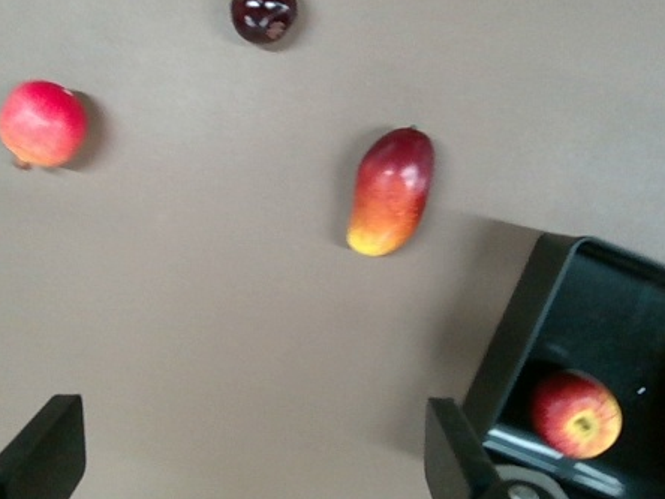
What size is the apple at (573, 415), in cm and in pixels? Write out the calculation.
Physical size ≈ 7.1 cm
Edge pixels: (547, 442), (604, 385)
Size in the image = √((604 - 547)² + (442 - 385)²) = 81 px
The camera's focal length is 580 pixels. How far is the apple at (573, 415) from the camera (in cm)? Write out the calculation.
Depth = focal length · physical size / size in the image = 580 · 7.1 / 81 = 50.8 cm
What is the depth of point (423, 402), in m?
0.582
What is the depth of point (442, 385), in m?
0.579
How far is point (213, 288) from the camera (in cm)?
59.1
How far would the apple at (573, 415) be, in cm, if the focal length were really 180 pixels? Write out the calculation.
Depth = focal length · physical size / size in the image = 180 · 7.1 / 81 = 15.8 cm
